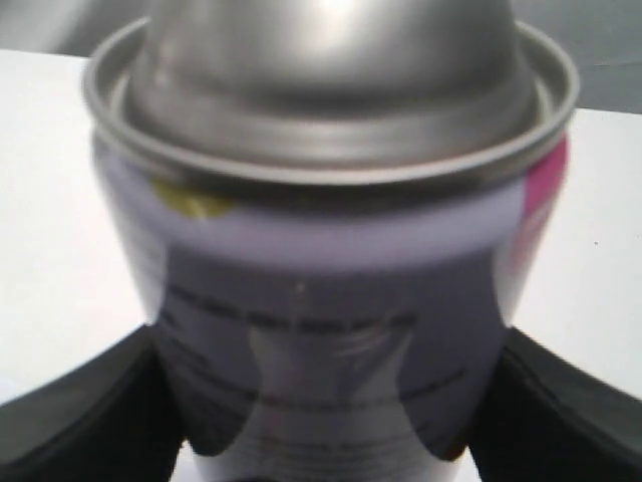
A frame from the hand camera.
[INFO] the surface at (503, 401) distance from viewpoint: 9.2 centimetres.
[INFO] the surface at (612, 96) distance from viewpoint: 61.0 centimetres.
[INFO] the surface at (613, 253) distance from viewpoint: 24.7 centimetres.
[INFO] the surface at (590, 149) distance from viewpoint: 30.9 centimetres.
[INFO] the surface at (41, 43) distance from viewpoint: 86.4 centimetres.
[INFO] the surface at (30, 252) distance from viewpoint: 30.2 centimetres.
